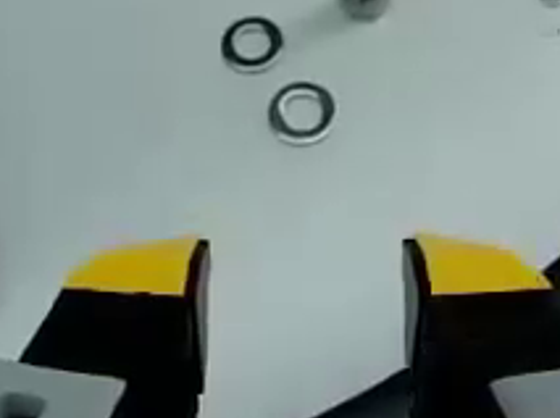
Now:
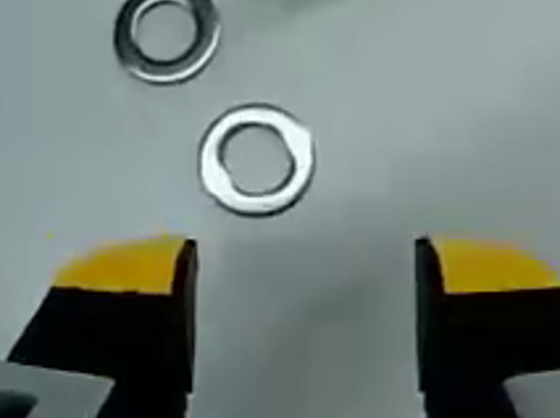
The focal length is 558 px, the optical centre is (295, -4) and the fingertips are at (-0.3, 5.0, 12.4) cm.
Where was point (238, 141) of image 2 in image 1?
[294, 104]
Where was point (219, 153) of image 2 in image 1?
[282, 111]
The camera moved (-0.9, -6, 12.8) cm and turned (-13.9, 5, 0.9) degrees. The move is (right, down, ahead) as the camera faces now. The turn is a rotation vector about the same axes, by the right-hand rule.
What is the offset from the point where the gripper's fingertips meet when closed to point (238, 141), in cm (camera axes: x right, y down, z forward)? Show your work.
In image 1: (294, 104)
Lens distortion: small
With the camera's turn undone = (294, 104) rotated by (13.9, -5, -0.9) degrees = (246, -32)
Parallax in y = -32 - 141 = -173 px
Pixels from centre = -32 - (-4) = -28 px
Depth = (focal length × move down - pixels from centre × move ahead) / parallax = (558 × (-6) - (-28) × 12.8) / (-173) = (-3348 - (-358.4)) / (-173) = -2989.6 / (-173) = 17.3 cm
Right of the camera = (x - centre x) × depth / focal length = (238 - 295) × 17.3 / 558 = -1.8 cm
Down from the camera = (y - centre y) × depth / focal length = (141 - (-4)) × 17.3 / 558 = 4.5 cm
From the fingertips = (right, down, depth) - fingertips = (-1.8, 4.5, 17.3) - (-0.3, 5.0, 12.4) = (-1.5, -0.5, 4.9) cm
Between the fingers? no
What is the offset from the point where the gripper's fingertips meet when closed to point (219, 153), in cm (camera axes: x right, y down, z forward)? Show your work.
In image 1: (282, 111)
Lens distortion: small
With the camera's turn undone = (282, 111) rotated by (13.9, -5, -0.9) degrees = (234, -25)
Parallax in y = -25 - 153 = -178 px
Pixels from centre = -25 - (-4) = -21 px
Depth = (focal length × move down - pixels from centre × move ahead) / parallax = (558 × (-6) - (-21) × 12.8) / (-178) = (-3348 - (-268.8)) / (-178) = -3079.2 / (-178) = 17.3 cm
Right of the camera ≈ -2.4 cm
Down from the camera ≈ 5.1 cm
From the fingertips = (right, down, depth) - fingertips = (-2.4, 5.1, 17.3) - (-0.3, 5.0, 12.4) = (-2.1, 0.1, 4.9) cm
Between the fingers? no
